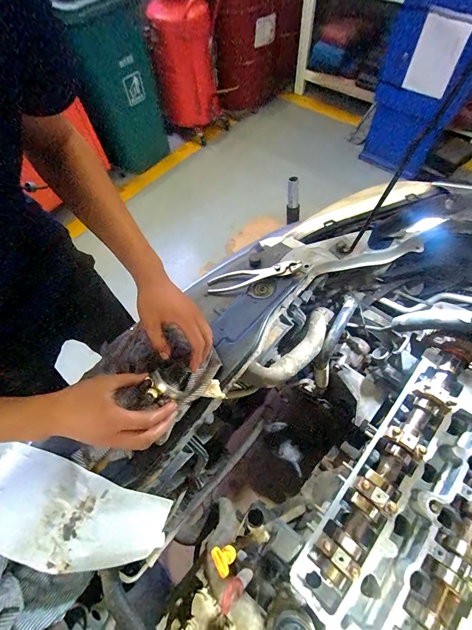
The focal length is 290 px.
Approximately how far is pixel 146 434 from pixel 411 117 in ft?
7.24

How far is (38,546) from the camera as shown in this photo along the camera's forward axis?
1.279 ft

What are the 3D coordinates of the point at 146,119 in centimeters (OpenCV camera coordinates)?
(-59.9, -131.2, 196.9)

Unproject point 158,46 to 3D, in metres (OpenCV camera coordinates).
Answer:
(-0.470, -1.637, 1.791)

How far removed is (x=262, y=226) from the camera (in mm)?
1765

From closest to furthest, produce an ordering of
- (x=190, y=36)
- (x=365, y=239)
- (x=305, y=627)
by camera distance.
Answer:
(x=305, y=627) < (x=365, y=239) < (x=190, y=36)

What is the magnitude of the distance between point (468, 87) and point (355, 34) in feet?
2.43

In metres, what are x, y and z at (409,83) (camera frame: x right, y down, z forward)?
(0.935, -1.245, 1.580)

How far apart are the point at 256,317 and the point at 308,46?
259.2 centimetres

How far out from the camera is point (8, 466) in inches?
19.40

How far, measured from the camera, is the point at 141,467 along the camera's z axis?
0.45m

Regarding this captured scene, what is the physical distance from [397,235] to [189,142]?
1982 mm

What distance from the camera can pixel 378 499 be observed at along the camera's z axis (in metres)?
0.40

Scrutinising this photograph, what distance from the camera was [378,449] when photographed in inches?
18.67

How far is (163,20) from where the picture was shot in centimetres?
170.7

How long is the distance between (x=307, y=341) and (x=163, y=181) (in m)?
2.00

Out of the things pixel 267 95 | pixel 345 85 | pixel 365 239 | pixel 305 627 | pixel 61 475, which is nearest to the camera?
pixel 305 627

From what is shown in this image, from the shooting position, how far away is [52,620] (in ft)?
1.26

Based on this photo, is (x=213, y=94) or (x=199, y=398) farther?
(x=213, y=94)

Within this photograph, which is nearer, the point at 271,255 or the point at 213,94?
the point at 271,255

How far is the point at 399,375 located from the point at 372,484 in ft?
0.81

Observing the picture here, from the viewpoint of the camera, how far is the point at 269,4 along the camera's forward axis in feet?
6.07

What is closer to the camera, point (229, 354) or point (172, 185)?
point (229, 354)
